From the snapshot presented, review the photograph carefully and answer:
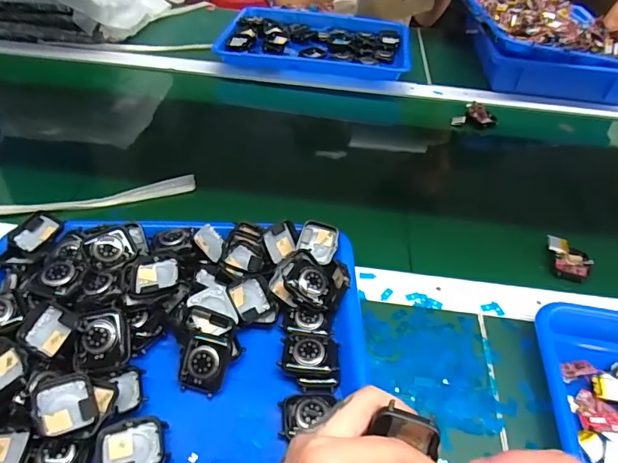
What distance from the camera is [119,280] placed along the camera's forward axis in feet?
1.236

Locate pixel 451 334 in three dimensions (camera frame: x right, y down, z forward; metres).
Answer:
(0.129, 0.094, 0.406)

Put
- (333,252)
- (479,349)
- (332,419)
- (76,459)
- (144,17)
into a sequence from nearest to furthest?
(332,419) → (76,459) → (479,349) → (333,252) → (144,17)

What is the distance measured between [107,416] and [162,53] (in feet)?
2.086

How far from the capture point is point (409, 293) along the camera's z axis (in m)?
0.439

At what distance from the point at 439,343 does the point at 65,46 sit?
2.578ft

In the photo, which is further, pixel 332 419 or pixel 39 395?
pixel 39 395

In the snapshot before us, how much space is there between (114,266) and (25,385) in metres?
0.116

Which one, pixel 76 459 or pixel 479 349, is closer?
pixel 76 459

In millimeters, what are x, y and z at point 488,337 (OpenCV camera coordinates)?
(165, 97, 410)

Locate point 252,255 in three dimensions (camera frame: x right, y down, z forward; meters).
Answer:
(-0.054, 0.023, 0.428)

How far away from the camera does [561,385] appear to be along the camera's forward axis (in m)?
0.350

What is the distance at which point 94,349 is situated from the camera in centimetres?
33.8

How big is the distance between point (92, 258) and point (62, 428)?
142 mm

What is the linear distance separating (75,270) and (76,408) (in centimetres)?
11.3

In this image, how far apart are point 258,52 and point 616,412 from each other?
0.694 metres

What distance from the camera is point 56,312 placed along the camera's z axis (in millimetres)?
352

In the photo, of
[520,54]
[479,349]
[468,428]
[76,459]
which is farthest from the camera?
[520,54]

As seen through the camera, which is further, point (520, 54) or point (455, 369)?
point (520, 54)

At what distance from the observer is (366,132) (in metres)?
1.059

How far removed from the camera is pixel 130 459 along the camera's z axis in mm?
306

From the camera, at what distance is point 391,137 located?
1.062 meters

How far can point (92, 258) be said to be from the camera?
394 millimetres
